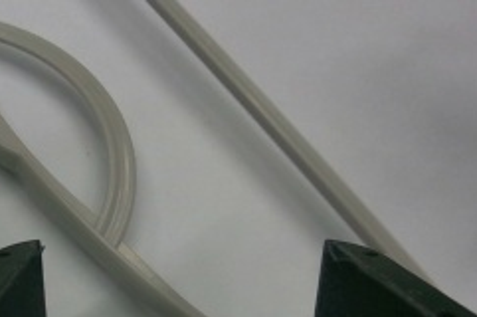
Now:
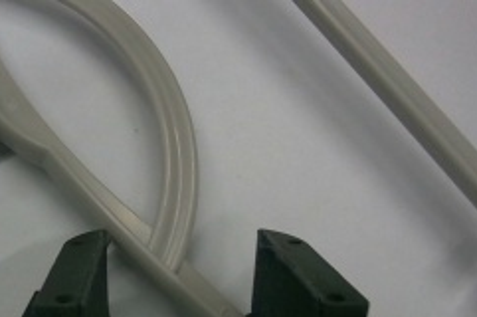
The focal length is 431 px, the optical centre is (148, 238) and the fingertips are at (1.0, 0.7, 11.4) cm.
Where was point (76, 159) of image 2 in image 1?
[41, 168]
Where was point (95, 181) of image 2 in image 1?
[56, 184]
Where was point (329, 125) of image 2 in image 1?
[240, 163]
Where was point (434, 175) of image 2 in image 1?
[323, 207]
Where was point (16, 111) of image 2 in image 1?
out of view
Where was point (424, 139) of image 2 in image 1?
[312, 177]
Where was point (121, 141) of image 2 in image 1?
[77, 160]
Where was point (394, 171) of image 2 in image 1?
[292, 201]
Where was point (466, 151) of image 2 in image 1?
[343, 189]
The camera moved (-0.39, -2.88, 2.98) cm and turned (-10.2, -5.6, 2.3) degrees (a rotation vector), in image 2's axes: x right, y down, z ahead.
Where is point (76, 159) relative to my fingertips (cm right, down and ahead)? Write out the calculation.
Match in image 1: (41, 168)
Lens distortion: small
Corrected for the turn = (41, 168) rotated by (10.2, 5.6, -2.3) degrees = (77, 92)
Disparity in y = 92 − 159 = -67 px
Pixels from centre = 92 − 238 = -146 px
Depth = (focal length × move down − pixels from centre × move ahead) ÷ disparity = (431 × (-2.88) − (-146) × 2.98) ÷ (-67) = (-1241.28 − (-435.08)) ÷ (-67) = -806.2 ÷ (-67) = 12.0 cm
Right of the camera = (x − centre x) × depth ÷ focal length = (76 − 148) × 12.0 ÷ 431 = -2.0 cm
Down from the camera = (y − centre y) × depth ÷ focal length = (159 − 238) × 12.0 ÷ 431 = -2.2 cm
Offset = (right, down, depth) − fingertips = (-2.0, -2.2, 12.0) − (1.0, 0.7, 11.4) = (-3.0, -2.9, 0.6) cm
Between the fingers? no
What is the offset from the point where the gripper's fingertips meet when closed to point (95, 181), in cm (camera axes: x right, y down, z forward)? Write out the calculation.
Match in image 1: (56, 184)
Lens distortion: small
Corrected for the turn = (56, 184) rotated by (10.2, 5.6, -2.3) degrees = (93, 108)
Disparity in y = 108 − 181 = -73 px
Pixels from centre = 108 − 238 = -130 px
Depth = (focal length × move down − pixels from centre × move ahead) ÷ disparity = (431 × (-2.88) − (-130) × 2.98) ÷ (-73) = (-1241.28 − (-387.4)) ÷ (-73) = -853.88 ÷ (-73) = 11.7 cm
Right of the camera = (x − centre x) × depth ÷ focal length = (95 − 148) × 11.7 ÷ 431 = -1.4 cm
Down from the camera = (y − centre y) × depth ÷ focal length = (181 − 238) × 11.7 ÷ 431 = -1.5 cm
Offset = (right, down, depth) − fingertips = (-1.4, -1.5, 11.7) − (1.0, 0.7, 11.4) = (-2.4, -2.2, 0.3) cm
Between the fingers? no
